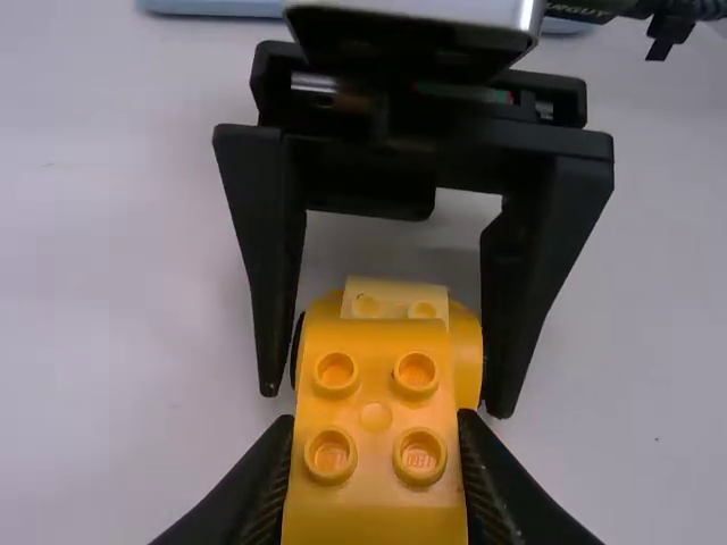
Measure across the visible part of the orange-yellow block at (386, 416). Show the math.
Actual size ≈ 3.2 cm
Edges: (296, 409), (457, 422)
Size in the image = √((457 - 296)² + (422 - 409)²) = 162 px
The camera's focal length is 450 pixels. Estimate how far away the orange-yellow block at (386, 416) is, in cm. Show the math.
Depth = focal length · actual size / size in the image = 450 · 3.2 / 162 = 8.9 cm
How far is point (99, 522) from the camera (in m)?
0.127
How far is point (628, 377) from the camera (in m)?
0.166
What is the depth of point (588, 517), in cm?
13.5
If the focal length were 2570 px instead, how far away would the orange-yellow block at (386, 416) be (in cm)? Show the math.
Depth = focal length · actual size / size in the image = 2570 · 3.2 / 162 = 50.8 cm
